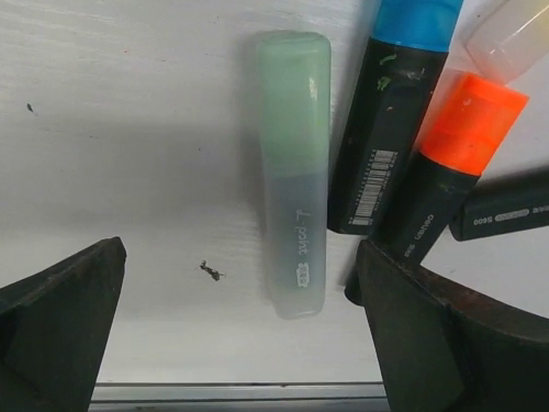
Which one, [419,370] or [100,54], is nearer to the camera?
[419,370]

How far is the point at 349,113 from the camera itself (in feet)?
0.509

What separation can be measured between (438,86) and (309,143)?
55 millimetres

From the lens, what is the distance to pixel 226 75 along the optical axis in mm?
143

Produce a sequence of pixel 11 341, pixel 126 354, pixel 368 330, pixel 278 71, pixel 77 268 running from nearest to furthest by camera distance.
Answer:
pixel 11 341
pixel 77 268
pixel 278 71
pixel 126 354
pixel 368 330

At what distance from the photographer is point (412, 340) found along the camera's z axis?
4.05 inches

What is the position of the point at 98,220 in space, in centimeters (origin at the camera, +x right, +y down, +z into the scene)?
(-6.7, 0.5, 16.1)

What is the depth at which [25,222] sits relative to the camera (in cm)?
15.6

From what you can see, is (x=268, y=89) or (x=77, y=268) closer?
(x=77, y=268)

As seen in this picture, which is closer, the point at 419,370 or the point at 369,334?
the point at 419,370

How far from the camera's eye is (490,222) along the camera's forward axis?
0.594ft

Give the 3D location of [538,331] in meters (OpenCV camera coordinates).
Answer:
(0.043, 0.020, 0.071)

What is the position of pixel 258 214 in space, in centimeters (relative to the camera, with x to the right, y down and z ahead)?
(-0.7, 0.3, 17.3)

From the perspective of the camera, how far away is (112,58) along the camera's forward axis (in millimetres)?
134

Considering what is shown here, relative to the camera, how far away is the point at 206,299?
0.624ft

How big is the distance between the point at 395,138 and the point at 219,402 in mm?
172

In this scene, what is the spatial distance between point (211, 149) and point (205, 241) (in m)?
0.040

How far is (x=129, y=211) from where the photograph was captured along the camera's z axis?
0.162 meters

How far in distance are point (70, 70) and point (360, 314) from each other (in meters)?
0.163

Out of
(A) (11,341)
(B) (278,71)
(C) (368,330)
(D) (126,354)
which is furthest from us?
(C) (368,330)

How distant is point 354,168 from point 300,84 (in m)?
0.039

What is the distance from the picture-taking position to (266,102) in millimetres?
141

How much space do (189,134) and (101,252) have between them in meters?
0.050
